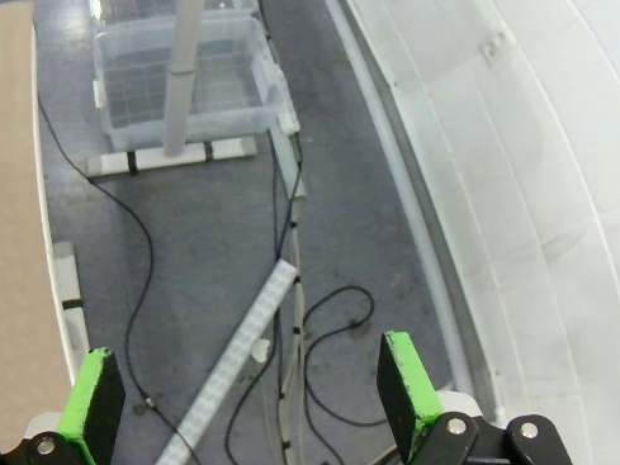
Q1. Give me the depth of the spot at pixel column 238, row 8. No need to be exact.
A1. 1.5 m.

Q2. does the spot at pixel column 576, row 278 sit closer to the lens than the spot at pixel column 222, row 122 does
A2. Yes.

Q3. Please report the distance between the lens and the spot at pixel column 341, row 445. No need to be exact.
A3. 1.2 m.

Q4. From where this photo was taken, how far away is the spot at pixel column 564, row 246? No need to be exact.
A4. 1.0 m.

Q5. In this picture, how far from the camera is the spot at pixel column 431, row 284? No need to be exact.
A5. 1.4 m.

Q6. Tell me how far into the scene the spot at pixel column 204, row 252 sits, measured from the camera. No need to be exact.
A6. 1.2 m.

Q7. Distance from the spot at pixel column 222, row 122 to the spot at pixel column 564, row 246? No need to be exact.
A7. 1.0 m.

